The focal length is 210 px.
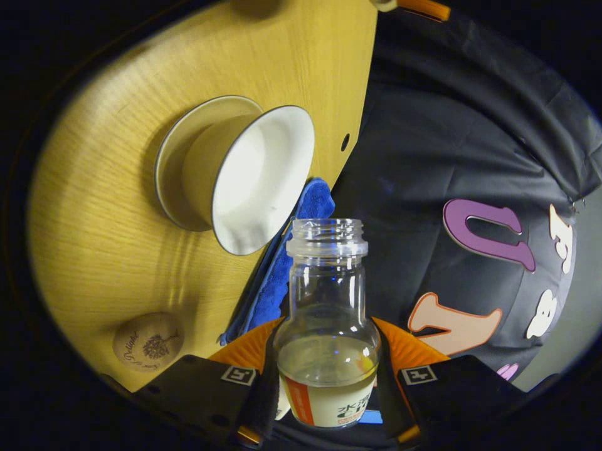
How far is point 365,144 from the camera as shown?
0.521 m

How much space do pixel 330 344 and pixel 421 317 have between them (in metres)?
0.486

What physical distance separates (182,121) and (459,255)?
24.65 inches

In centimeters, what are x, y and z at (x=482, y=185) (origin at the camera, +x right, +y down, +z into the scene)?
(55.4, -15.2, 42.0)

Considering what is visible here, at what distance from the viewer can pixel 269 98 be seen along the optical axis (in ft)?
0.559

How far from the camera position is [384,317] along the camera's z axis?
44.1 cm

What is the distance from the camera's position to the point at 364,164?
528 mm

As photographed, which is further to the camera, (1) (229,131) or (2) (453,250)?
(2) (453,250)

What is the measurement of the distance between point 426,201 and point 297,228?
0.498 metres

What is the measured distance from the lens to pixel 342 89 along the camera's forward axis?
1.021 ft

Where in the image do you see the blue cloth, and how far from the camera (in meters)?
(308, 204), 0.359 meters

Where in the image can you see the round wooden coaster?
[148,342]

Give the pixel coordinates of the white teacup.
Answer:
[255,175]

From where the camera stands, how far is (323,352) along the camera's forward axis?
0.266ft

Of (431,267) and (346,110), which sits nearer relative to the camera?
(346,110)

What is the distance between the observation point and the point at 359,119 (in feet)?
1.669

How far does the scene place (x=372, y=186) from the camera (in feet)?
1.717

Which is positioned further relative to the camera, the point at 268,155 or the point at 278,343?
the point at 268,155

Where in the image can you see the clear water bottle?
(325, 275)

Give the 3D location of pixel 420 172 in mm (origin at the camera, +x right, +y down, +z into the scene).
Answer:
(320, -169, 459)

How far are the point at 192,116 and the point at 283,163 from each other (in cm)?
7.3
